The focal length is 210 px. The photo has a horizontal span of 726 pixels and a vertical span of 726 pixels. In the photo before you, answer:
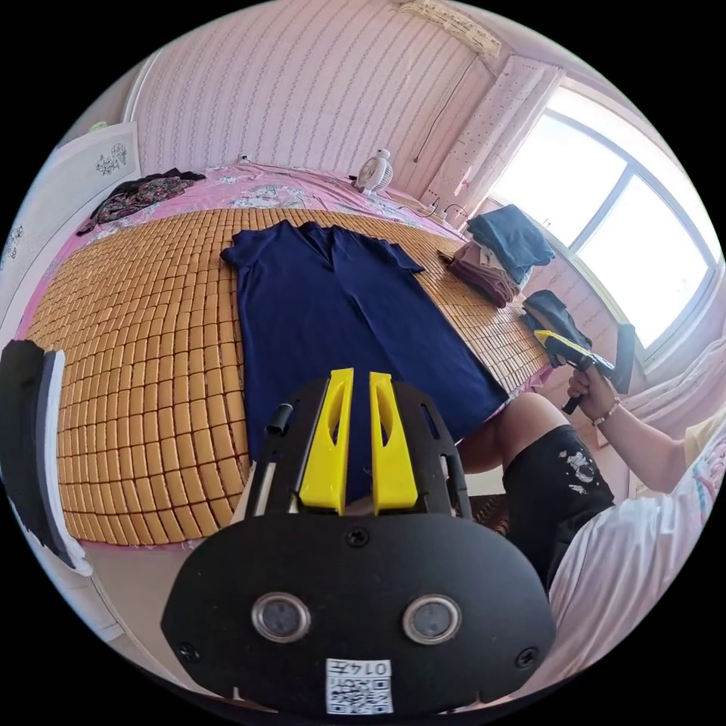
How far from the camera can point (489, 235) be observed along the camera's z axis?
0.515m

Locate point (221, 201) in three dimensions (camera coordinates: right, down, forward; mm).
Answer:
(-493, -578, 487)

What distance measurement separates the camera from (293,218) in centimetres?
52.5

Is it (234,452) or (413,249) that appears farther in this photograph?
(413,249)

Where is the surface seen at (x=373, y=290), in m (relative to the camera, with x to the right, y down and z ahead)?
(0.017, -0.164, 0.420)

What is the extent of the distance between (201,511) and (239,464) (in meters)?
0.069

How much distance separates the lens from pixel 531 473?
27.3 centimetres

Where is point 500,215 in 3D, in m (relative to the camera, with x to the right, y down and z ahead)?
(0.455, -0.521, 0.513)

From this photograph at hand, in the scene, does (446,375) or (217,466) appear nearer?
(217,466)

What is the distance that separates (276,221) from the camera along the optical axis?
48.8cm

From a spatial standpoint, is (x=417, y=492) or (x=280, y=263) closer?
(x=417, y=492)

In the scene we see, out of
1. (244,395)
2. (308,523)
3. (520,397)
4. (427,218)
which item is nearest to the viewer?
(308,523)

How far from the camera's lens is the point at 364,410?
0.888 ft

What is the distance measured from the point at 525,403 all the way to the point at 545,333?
412 mm

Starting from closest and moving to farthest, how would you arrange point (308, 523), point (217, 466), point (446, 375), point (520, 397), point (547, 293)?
point (308, 523), point (217, 466), point (446, 375), point (520, 397), point (547, 293)

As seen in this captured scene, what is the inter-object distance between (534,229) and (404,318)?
2.157 ft

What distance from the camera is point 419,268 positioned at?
540 millimetres

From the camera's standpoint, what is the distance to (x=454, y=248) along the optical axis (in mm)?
861

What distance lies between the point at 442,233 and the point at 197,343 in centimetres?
120.1

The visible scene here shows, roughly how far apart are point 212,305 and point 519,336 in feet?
2.705

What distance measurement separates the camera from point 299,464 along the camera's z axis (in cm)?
6.9

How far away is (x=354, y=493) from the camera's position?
21.7cm

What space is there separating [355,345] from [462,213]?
180.1 centimetres
